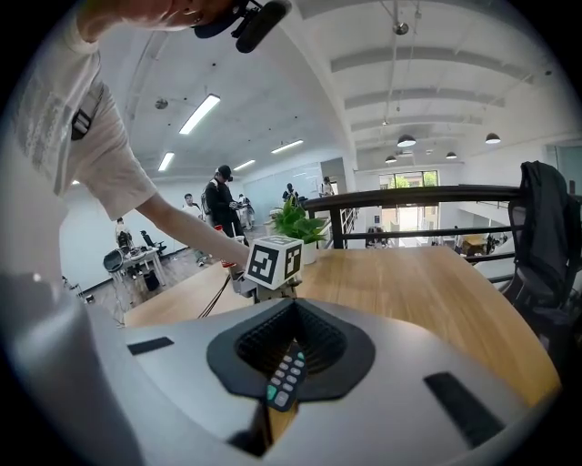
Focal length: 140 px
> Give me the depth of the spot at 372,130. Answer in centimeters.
around 443.0 centimeters
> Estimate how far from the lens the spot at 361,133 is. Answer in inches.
around 186.3 inches
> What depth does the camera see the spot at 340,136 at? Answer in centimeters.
around 243.8 centimeters
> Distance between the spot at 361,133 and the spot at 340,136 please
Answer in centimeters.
around 366.7 centimeters
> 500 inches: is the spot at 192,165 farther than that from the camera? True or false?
false
